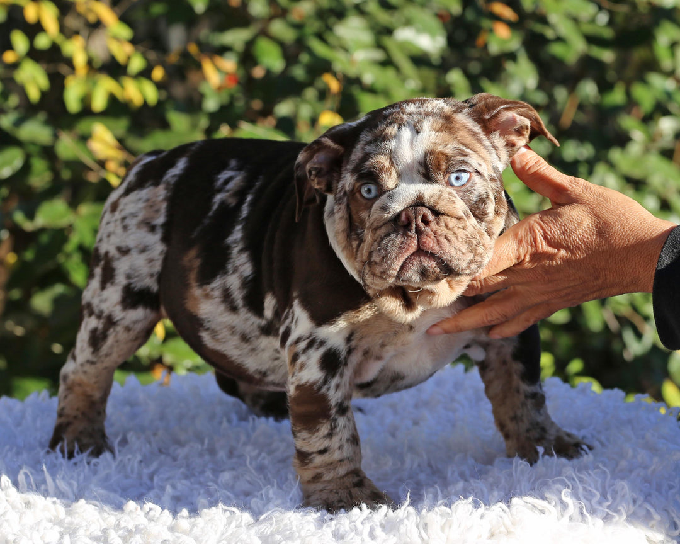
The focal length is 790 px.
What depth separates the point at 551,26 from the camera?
4953mm

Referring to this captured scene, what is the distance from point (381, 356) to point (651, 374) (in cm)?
321

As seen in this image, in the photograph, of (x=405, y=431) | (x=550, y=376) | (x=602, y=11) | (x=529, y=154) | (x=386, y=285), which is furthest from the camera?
(x=602, y=11)

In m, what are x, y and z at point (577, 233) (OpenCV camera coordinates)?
(0.80, -0.13, 2.67)

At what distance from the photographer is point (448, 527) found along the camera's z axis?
224 centimetres

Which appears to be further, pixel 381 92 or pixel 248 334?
pixel 381 92

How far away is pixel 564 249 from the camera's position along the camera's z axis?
2.67 metres

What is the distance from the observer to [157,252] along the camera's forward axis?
3252 millimetres

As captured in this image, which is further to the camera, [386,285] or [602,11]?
[602,11]

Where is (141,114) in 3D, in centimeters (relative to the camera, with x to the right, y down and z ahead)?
(-132, -105, 525)

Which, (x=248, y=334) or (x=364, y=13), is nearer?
(x=248, y=334)

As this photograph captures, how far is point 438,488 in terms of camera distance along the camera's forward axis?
101 inches

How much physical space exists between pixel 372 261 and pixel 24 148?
3.23 metres

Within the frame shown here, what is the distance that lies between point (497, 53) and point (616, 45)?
74cm

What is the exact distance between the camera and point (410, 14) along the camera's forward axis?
187 inches

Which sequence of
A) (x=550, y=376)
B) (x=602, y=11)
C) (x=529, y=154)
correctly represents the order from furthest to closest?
(x=602, y=11) → (x=550, y=376) → (x=529, y=154)

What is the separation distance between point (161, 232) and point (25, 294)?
2429mm

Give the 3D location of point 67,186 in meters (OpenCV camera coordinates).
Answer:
(-1.68, -0.53, 4.86)

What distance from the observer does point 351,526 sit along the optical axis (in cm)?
230

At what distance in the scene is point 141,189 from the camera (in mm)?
3391

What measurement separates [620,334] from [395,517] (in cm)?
354

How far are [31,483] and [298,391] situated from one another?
1029 millimetres

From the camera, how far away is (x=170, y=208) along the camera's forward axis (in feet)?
10.8
